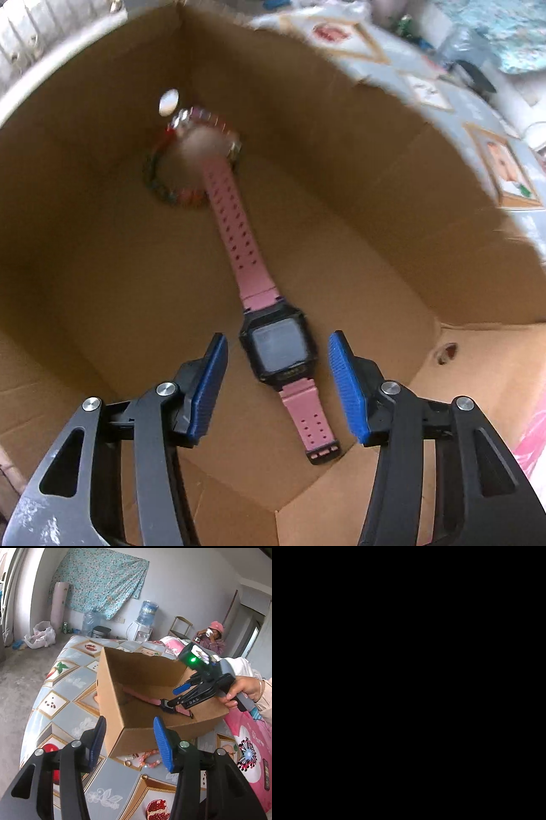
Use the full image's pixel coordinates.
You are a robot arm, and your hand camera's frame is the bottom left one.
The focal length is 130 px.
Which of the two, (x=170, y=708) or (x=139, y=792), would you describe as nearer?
(x=139, y=792)

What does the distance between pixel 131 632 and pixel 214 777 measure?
2051mm

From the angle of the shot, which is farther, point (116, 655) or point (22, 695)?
point (22, 695)

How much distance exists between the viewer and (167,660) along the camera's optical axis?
0.37 metres

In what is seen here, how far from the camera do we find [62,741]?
190 mm

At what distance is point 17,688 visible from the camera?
66.6 cm

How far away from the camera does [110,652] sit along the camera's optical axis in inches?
11.64

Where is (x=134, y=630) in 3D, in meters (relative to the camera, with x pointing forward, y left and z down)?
(1.838, 0.013, -0.808)

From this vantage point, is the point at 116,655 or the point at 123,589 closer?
the point at 116,655

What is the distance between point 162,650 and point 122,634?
4.782ft

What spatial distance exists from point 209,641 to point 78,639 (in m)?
1.54

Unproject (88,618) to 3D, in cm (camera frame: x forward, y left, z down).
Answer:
(152.4, 64.0, -91.1)

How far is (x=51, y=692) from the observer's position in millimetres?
265

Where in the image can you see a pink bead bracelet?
[149,758]

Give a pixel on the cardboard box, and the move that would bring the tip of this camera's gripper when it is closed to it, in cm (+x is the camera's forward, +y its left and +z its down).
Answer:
[142, 668], offset (23.2, -2.6, -8.4)

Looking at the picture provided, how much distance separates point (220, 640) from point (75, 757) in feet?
6.26

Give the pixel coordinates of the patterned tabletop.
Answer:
(69, 694)

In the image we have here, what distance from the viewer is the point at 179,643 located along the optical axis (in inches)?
33.18

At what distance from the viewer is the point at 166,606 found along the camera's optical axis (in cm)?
177.2

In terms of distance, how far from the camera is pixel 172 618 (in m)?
1.93
